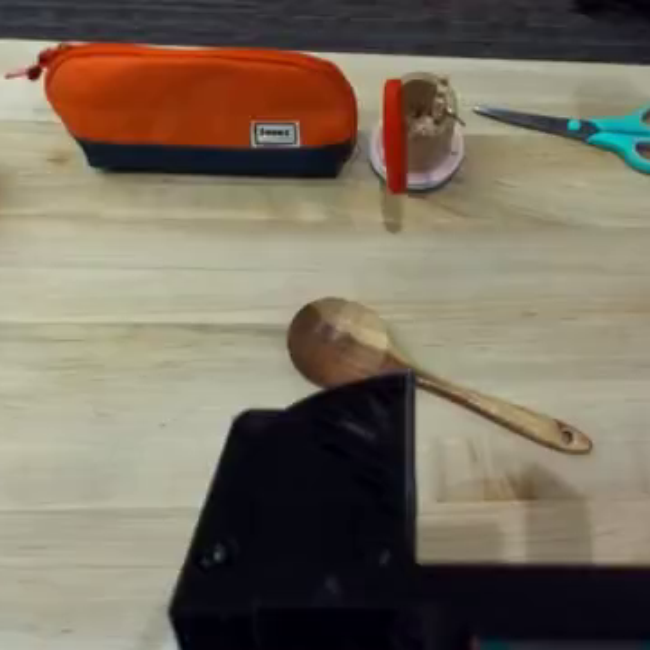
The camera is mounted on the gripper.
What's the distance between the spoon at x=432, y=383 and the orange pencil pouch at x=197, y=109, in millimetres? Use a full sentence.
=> The distance separating the spoon at x=432, y=383 and the orange pencil pouch at x=197, y=109 is roughly 274 mm.
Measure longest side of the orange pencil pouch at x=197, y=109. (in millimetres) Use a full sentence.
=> The estimate for the length of the orange pencil pouch at x=197, y=109 is 232 mm.
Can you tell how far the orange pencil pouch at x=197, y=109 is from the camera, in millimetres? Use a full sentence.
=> From the lens, the orange pencil pouch at x=197, y=109 is about 500 mm away.
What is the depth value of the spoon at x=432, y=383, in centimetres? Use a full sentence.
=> The range from the camera to the spoon at x=432, y=383 is 49.8 cm.
